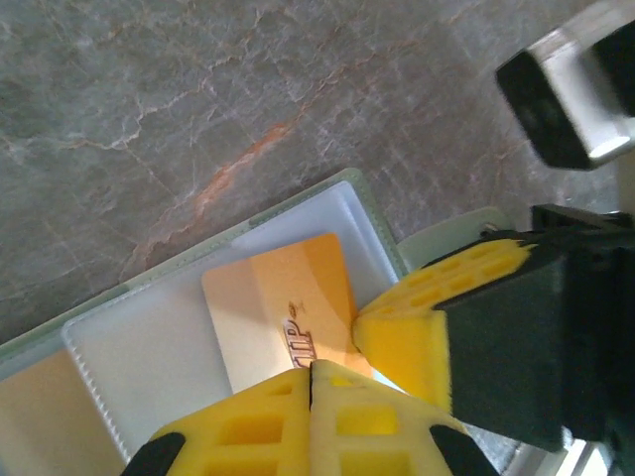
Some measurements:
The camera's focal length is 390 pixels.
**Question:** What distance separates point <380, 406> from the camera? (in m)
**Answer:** Somewhere near 0.071 meters.

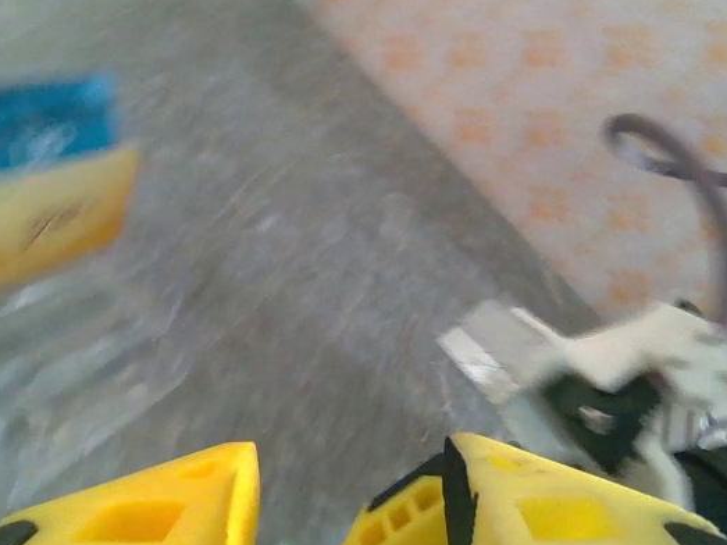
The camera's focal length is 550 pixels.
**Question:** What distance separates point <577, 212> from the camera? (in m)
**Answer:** Somewhere near 0.683 meters.

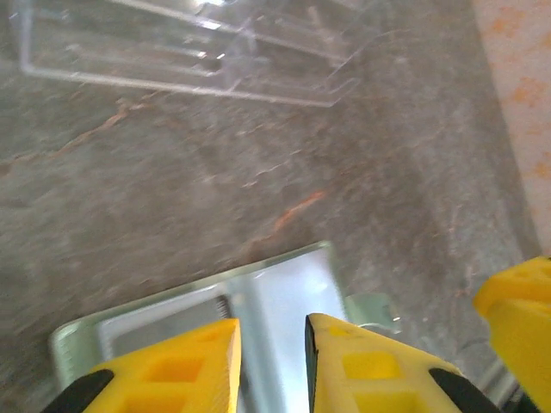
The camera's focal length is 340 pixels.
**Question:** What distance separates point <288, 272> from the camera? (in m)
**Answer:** Somewhere near 0.195 meters.

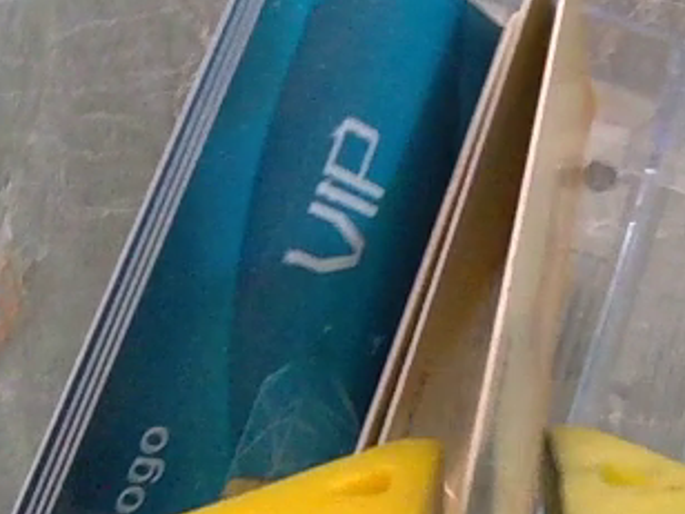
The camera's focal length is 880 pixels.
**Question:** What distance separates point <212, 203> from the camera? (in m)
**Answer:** Somewhere near 0.106 meters.

